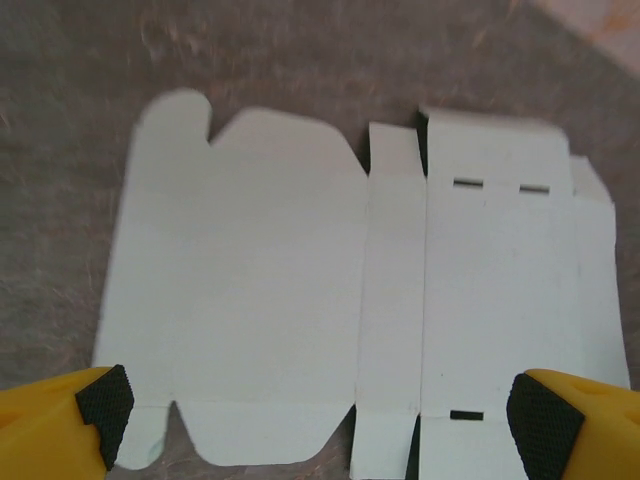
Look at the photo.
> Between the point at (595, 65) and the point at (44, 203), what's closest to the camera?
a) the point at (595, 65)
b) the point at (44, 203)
b
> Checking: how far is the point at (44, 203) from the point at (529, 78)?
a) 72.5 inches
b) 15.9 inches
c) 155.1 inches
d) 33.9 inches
b
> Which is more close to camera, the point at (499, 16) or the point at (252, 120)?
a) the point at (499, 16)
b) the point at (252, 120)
b
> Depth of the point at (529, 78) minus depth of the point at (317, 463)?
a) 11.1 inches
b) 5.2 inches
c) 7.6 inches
b
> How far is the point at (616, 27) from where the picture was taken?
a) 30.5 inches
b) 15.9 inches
b
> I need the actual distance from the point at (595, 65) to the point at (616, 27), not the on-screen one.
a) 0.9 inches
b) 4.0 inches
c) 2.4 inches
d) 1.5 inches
d
